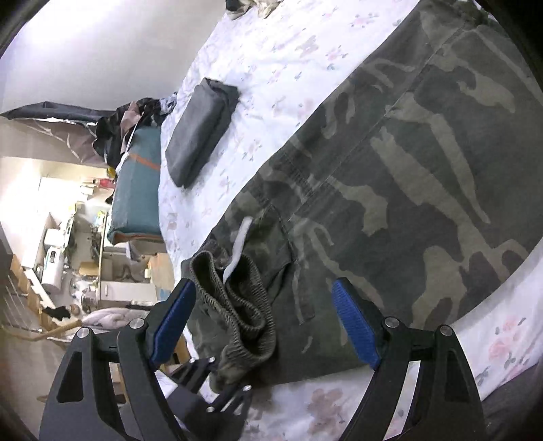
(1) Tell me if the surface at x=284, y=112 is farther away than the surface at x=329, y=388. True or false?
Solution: true
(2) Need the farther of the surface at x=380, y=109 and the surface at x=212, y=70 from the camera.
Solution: the surface at x=212, y=70
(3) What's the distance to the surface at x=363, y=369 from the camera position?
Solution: about 13.9 cm
